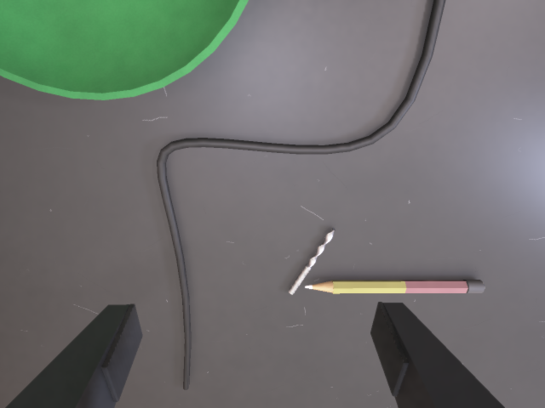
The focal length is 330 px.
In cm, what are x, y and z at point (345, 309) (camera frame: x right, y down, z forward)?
(5.9, 8.6, 26.6)

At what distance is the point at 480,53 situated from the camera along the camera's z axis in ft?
0.575

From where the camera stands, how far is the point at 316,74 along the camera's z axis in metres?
0.178

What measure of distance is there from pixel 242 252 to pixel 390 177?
0.372ft

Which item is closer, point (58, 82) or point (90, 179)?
point (58, 82)

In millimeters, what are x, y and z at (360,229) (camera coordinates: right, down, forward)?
(61, 17, 228)

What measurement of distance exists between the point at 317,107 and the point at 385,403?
0.310 meters

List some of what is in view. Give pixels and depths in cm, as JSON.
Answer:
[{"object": "pencil", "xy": [401, 286], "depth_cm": 24.4}]

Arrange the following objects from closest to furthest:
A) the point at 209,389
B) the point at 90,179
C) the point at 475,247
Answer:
the point at 90,179
the point at 475,247
the point at 209,389

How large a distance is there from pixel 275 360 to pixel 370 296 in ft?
0.352

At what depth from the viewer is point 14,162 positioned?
0.650 ft

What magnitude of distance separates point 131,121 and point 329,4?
12.3 cm

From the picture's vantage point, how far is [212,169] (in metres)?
0.204

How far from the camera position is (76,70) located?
15.2 centimetres

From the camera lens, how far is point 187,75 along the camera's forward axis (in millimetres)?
177

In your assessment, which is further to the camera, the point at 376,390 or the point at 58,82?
the point at 376,390

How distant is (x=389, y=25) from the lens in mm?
168

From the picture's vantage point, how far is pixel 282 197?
215 millimetres
